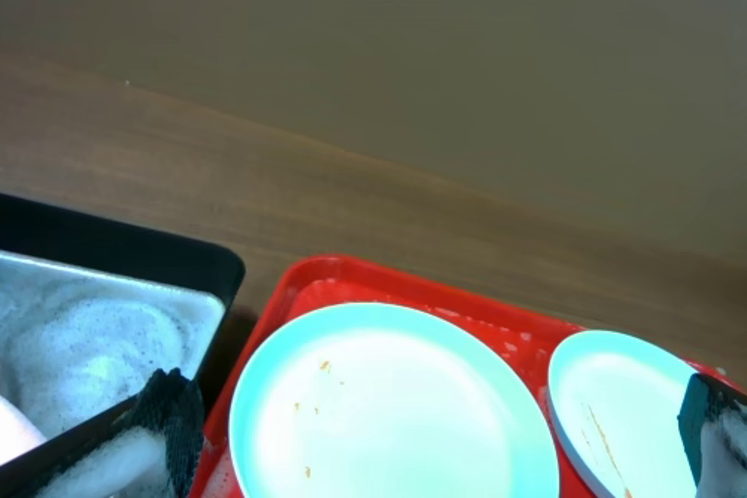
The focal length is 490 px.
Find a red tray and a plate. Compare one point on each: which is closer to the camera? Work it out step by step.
Red tray: at (328, 281), depth ≈ 37.4 cm
Plate: at (385, 410), depth ≈ 29.0 cm
Depths: 29.0 < 37.4
Closer: plate
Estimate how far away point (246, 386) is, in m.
0.254
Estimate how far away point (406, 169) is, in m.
0.602
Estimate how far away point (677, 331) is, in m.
0.502
